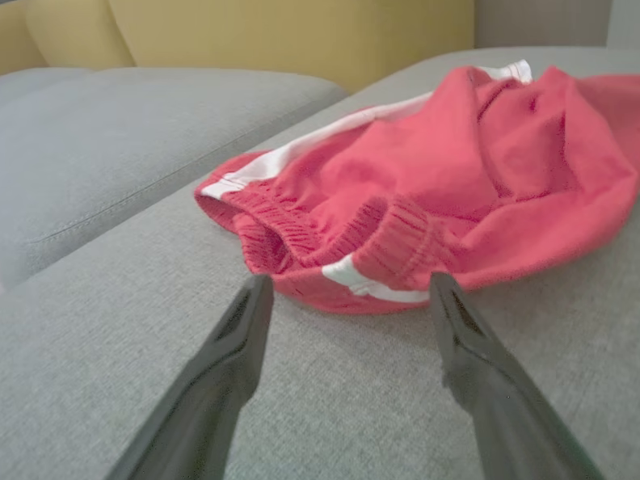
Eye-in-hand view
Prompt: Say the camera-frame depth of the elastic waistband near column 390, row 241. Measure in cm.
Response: Roughly 13.1 centimeters.

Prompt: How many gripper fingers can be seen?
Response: Two

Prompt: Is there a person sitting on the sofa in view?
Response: No, nobody is visible in the photo.

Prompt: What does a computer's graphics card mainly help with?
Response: Rendering images and video

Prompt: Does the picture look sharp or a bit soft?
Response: A bit soft and hazy

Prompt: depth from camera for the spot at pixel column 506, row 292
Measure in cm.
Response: Roughly 16.6 centimeters.

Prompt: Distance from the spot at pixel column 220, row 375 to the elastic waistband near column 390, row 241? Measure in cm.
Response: Roughly 7.4 centimeters.

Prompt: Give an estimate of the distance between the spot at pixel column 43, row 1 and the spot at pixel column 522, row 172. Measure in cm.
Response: Roughly 222.0 centimeters.

